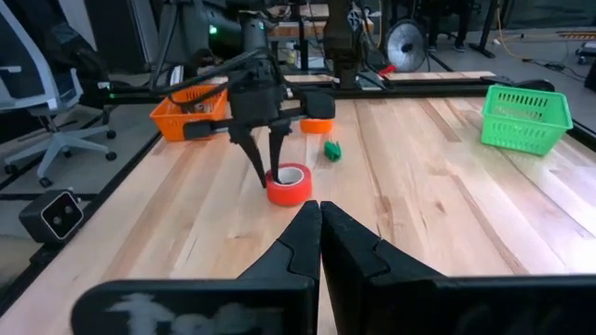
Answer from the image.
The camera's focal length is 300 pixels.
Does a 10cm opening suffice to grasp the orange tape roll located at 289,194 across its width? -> yes
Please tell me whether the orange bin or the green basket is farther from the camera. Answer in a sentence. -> That would be the orange bin.
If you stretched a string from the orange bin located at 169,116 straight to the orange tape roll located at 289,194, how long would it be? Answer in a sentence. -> My estimate is 27.2cm.
